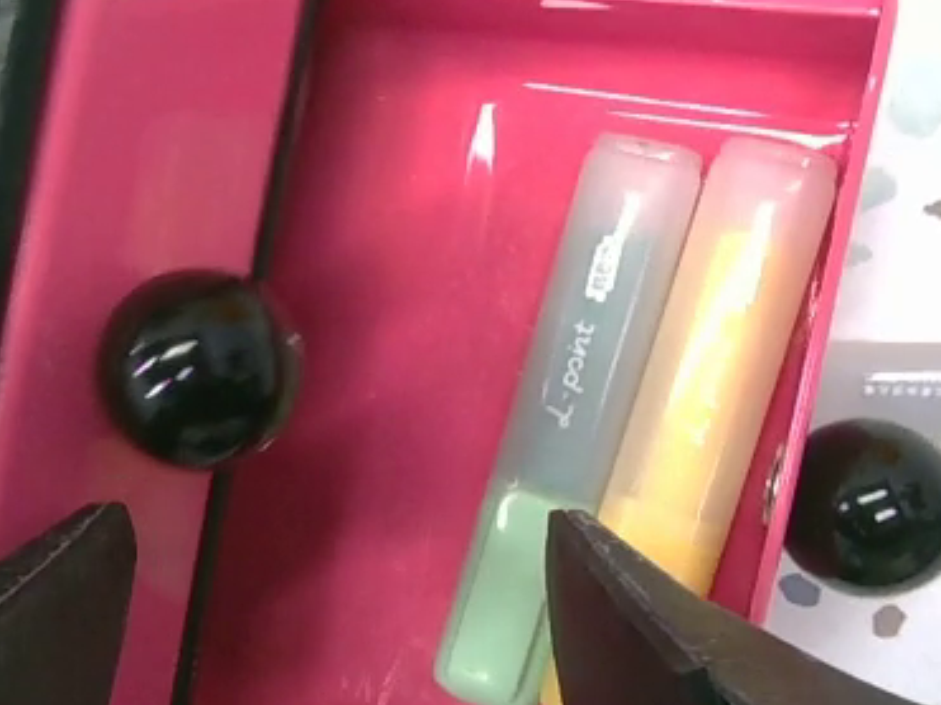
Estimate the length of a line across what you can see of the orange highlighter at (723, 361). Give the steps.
Physical size ≈ 2.3 cm
Opposite edges: (656, 340), (777, 379)
Size in pixels = sqrt((777 - 656)^2 + (379 - 340)^2) = 127 px
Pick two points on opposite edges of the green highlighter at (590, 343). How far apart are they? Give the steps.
Physical size ≈ 11.3 cm
Opposite edges: (478, 703), (652, 146)
Size in pixels = sqrt((652 - 478)^2 + (703 - 146)^2) = 584 px
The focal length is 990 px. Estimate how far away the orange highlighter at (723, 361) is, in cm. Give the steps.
Distance from the camera = focal length * physical size / size in pixels = 990 * 2.3 / 127 = 17.9 cm
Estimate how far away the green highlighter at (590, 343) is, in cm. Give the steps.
Distance from the camera = focal length * physical size / size in pixels = 990 * 11.3 / 584 = 19.2 cm
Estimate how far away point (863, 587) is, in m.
0.164
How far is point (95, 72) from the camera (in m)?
0.136
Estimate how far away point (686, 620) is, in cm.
9.7
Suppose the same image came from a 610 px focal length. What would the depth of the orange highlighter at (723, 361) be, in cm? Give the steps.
Distance from the camera = focal length * physical size / size in pixels = 610 * 2.3 / 127 = 11.0 cm
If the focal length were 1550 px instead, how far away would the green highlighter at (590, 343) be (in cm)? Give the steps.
Distance from the camera = focal length * physical size / size in pixels = 1550 * 11.3 / 584 = 30.0 cm
